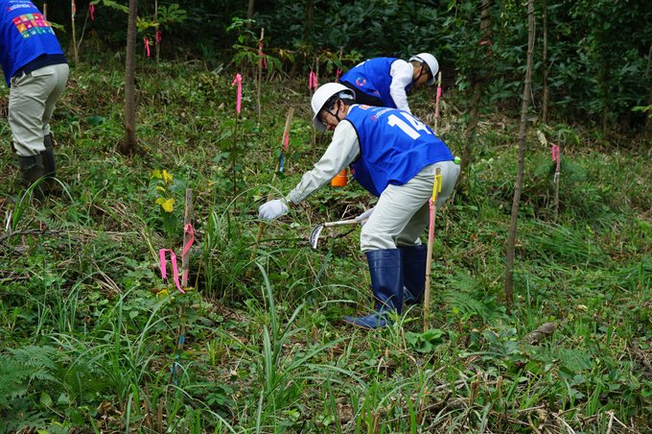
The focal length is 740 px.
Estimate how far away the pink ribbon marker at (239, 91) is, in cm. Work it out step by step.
Opposite edges: (238, 73), (238, 115)
Real span across the line of sight ≈ 28.3 cm
Span in pixels = 115 - 73 = 42 px
Distance = focal length * real span / span in pixels = 740 * 28.3 / 42 = 498.6 cm
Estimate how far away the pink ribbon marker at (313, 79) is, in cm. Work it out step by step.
Opposite edges: (313, 70), (313, 91)
Real span across the line of sight ≈ 20.8 cm
Span in pixels = 91 - 70 = 21 px
Distance = focal length * real span / span in pixels = 740 * 20.8 / 21 = 733.0 cm
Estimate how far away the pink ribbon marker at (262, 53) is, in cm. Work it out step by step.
Opposite edges: (259, 41), (265, 70)
Real span across the line of sight ≈ 27.4 cm
Span in pixels = sqrt((265 - 259)^2 + (70 - 41)^2) = 30 px
Distance = focal length * real span / span in pixels = 740 * 27.4 / 30 = 675.9 cm
